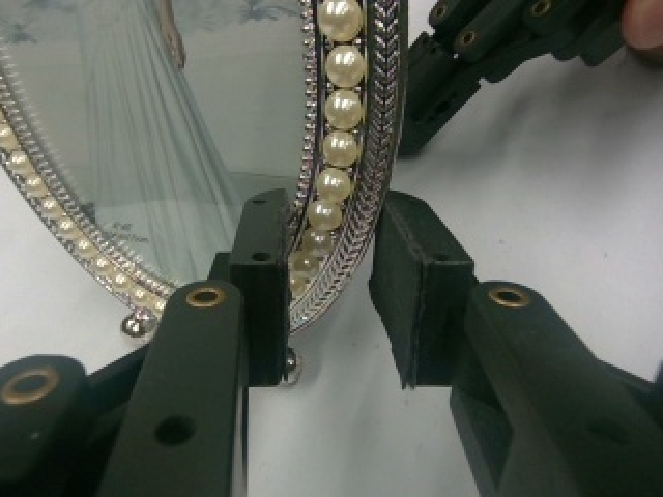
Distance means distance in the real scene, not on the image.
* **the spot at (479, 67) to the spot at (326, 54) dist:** 8 cm
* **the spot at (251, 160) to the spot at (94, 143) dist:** 6 cm
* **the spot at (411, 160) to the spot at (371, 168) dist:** 10 cm
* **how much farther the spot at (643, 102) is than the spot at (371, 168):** 9 cm
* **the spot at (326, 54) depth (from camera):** 9 cm
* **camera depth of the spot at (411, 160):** 18 cm
